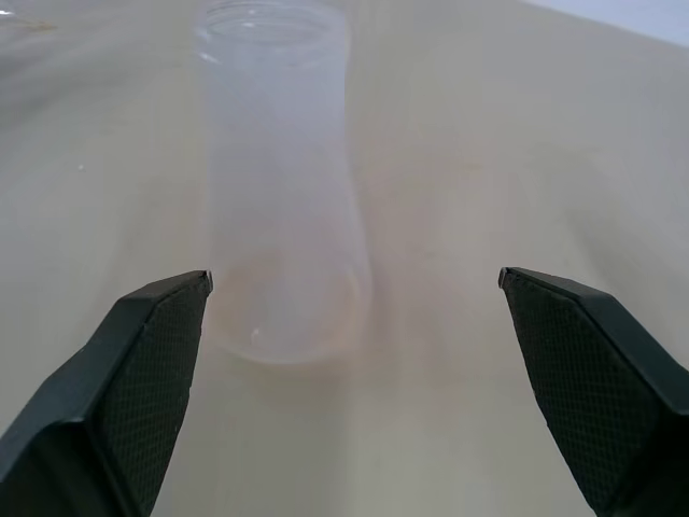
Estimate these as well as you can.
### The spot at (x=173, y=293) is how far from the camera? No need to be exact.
3 inches

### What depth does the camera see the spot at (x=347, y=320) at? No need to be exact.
7 inches

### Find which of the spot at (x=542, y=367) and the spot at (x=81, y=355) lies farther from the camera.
The spot at (x=542, y=367)

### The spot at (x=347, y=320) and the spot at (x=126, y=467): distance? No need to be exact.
5 inches

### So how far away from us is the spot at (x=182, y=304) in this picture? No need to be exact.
3 inches

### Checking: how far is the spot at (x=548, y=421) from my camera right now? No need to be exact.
3 inches

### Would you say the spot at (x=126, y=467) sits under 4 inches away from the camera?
Yes

